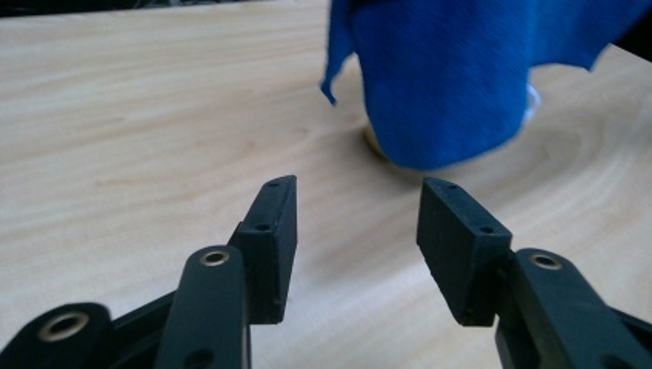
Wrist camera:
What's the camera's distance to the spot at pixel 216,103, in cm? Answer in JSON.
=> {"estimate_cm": 26.4}
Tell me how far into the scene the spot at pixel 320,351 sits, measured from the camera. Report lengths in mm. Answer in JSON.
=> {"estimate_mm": 155}
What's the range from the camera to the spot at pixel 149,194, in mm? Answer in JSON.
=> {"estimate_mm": 199}
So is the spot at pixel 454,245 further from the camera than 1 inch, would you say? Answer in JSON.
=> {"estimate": true}
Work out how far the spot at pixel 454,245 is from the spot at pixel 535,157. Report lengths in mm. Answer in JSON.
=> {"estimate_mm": 243}
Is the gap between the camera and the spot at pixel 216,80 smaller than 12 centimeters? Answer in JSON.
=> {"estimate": false}
